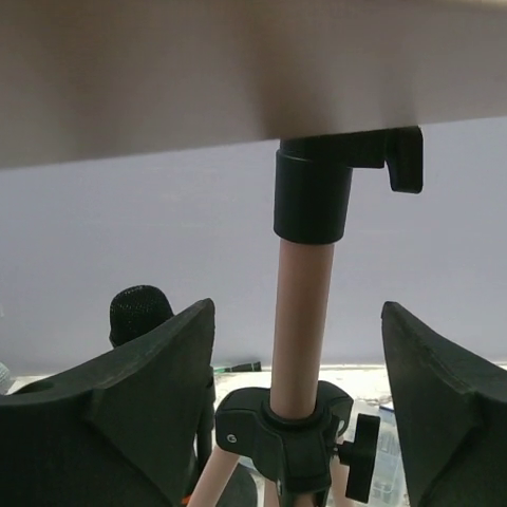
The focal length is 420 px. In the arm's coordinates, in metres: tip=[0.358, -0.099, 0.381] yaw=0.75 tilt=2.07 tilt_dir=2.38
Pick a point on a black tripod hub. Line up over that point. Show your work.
Black tripod hub: pixel (286, 433)
Going straight down, the gripper lands at: (297, 311)
Gap right in the image ≈ 0.000 m
Gap up in the image ≈ -0.008 m
Image right, in the arm's axes = (cos(yaw), sin(yaw)) = (cos(0.75), sin(0.75)) = (0.732, 0.682)
Image up, in the arm's axes = (-sin(yaw), cos(yaw)) = (-0.682, 0.732)
Move = gap right · image right + gap up · image up = 0.000 · (0.732, 0.682) + (-0.008) · (-0.682, 0.732) = (0.005, -0.006) m
Goal = tip + move = (0.358, -0.099) + (0.005, -0.006) = (0.363, -0.105) m
Distance to move = √(0.005² + (-0.006)²) = 0.008 m
Lined up already (within 0.02 m)? 0.008 < 0.02, so yes
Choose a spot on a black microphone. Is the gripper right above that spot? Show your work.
Black microphone: pixel (138, 312)
Going straight down, the gripper lands at: (297, 311)
Gap right in the image ≈ -0.113 m
Gap up in the image ≈ 0.127 m
Image right, in the arm's axes = (cos(yaw), sin(yaw)) = (cos(0.75), sin(0.75)) = (0.732, 0.682)
Image up, in the arm's axes = (-sin(yaw), cos(yaw)) = (-0.682, 0.732)
Move = gap right · image right + gap up · image up = -0.113 · (0.732, 0.682) + 0.127 · (-0.682, 0.732) = (-0.169, 0.016) m
Goal = tip + move = (0.358, -0.099) + (-0.169, 0.016) = (0.189, -0.083) m
Distance to move = √((-0.169)² + 0.016²) = 0.170 m
Lined up (within 0.02 m)? 0.170 ≥ 0.02, so no
